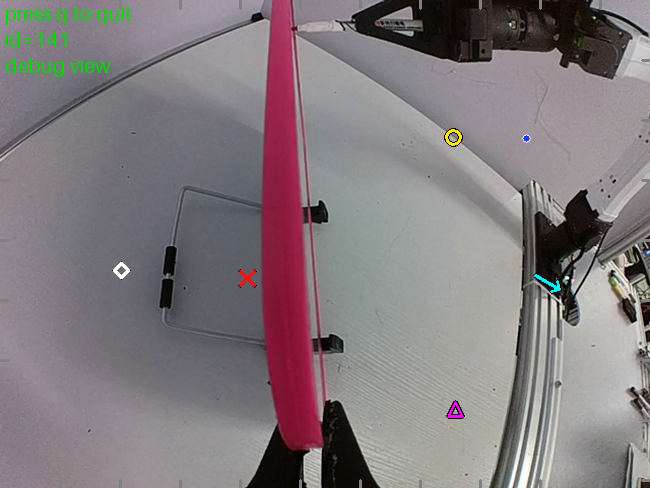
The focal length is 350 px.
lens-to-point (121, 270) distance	0.293 m
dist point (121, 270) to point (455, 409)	0.390 m
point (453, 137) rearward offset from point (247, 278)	0.338 m
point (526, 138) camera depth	0.633 m
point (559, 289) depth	0.537 m
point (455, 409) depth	0.349 m
